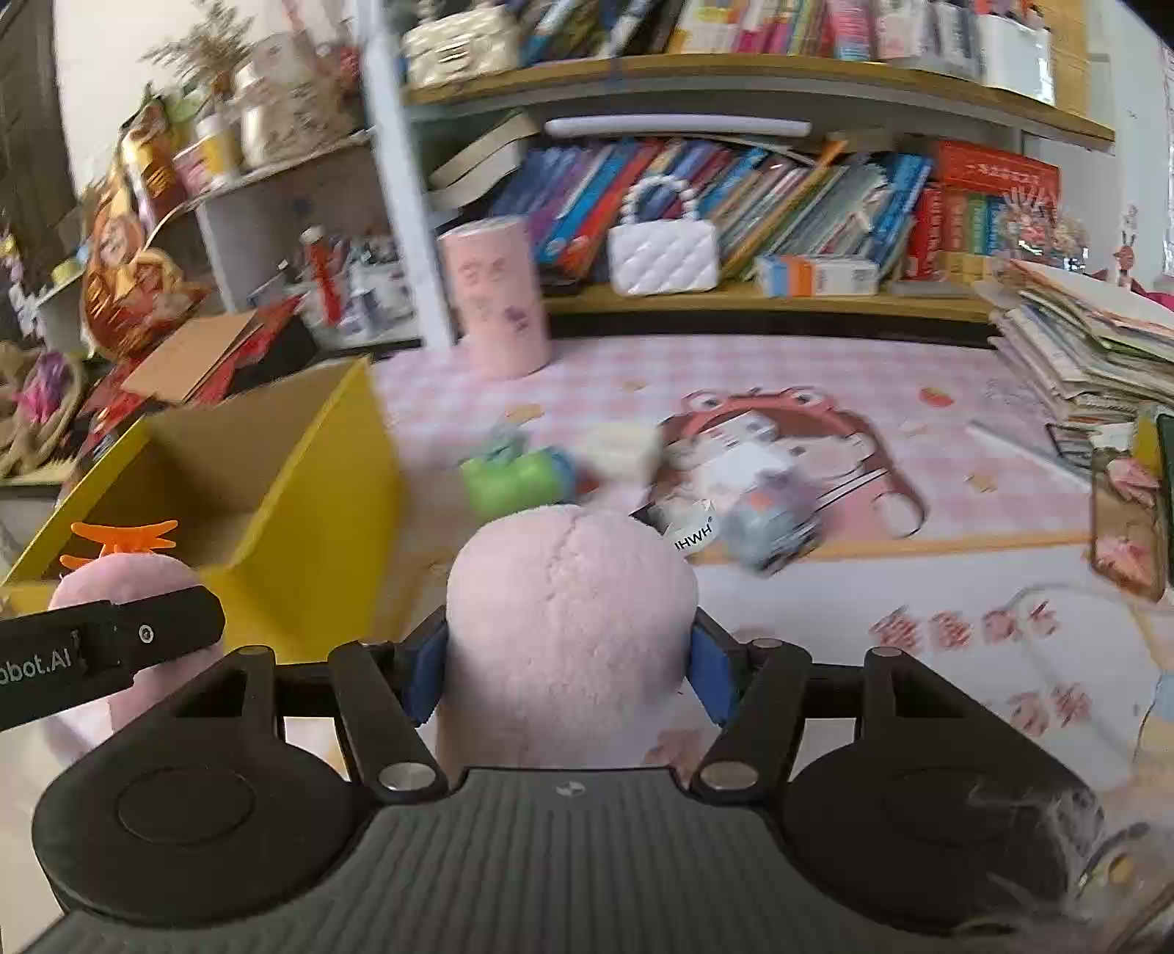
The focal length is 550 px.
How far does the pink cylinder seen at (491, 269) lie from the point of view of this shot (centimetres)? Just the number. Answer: 50.7
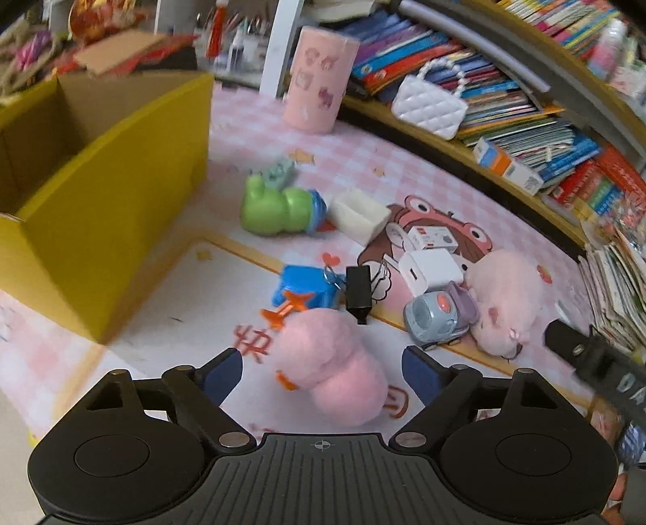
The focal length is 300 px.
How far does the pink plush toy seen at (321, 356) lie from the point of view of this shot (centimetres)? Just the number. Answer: 15.9
